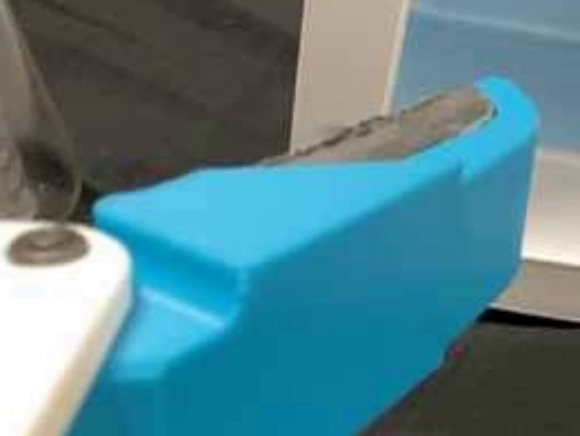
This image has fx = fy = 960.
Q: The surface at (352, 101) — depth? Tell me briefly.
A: The surface at (352, 101) is at a depth of 12.7in.
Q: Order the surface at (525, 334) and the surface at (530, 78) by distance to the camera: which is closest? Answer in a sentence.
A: Between the surface at (525, 334) and the surface at (530, 78), the one closer to the camera is the surface at (525, 334).
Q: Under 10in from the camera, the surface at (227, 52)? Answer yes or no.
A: no
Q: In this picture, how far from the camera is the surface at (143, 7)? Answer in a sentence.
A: The z-distance from the camera to the surface at (143, 7) is 22.1in.
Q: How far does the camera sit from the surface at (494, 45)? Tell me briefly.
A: The surface at (494, 45) lies at roughly 19.3in from the camera.
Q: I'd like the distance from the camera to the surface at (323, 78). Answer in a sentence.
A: Looking through the camera, the surface at (323, 78) is about 12.6in away.
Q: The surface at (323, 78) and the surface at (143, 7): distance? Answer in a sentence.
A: The surface at (323, 78) and the surface at (143, 7) sit about 10.5in from each other.
